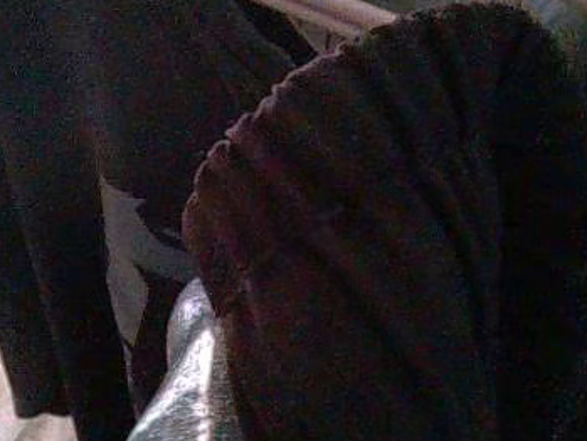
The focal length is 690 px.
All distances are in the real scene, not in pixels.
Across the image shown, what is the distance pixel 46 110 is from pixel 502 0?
17.2cm

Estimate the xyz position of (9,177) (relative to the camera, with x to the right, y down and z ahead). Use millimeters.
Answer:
(-124, -19, 286)

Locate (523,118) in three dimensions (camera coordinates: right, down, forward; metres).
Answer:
(0.023, -0.010, 0.071)

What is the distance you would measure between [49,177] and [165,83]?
9.4 cm

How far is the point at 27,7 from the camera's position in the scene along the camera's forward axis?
221 millimetres

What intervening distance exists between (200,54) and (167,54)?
0.01 m

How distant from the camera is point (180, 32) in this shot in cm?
19.4

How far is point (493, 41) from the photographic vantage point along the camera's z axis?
0.07 m

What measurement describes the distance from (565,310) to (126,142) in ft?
0.59

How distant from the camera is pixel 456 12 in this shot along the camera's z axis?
66 millimetres

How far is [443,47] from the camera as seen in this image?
0.212 ft

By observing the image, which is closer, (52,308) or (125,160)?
(125,160)

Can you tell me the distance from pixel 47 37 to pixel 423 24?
0.19 meters

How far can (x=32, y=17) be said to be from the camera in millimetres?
223

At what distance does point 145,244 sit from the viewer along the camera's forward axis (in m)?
0.27

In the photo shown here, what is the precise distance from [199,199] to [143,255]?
208 millimetres

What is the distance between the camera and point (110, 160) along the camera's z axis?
241 millimetres

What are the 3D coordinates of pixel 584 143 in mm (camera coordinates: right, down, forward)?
(30, -8, 73)

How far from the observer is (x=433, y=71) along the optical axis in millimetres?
65
